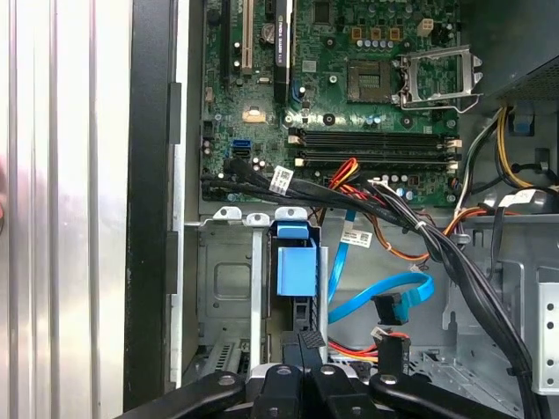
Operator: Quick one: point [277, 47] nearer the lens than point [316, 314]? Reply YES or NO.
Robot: NO.
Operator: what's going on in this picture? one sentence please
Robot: a black gripper reaches into an open desktop computer case with a green motherboard, bundled cables and blue plastic parts inside.
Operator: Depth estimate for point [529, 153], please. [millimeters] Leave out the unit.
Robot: 351
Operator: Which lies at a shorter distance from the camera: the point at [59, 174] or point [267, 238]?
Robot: point [267, 238]
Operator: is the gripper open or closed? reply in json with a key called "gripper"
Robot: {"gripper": "closed"}
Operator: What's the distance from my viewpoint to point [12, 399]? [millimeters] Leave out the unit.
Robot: 338
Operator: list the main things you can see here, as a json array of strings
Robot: ["open computer case", "green motherboard", "memory slots", "open cpu socket bracket", "black cables", "blue flat cables", "red, yellow and orange wires", "blue plastic tabs", "black gripper"]
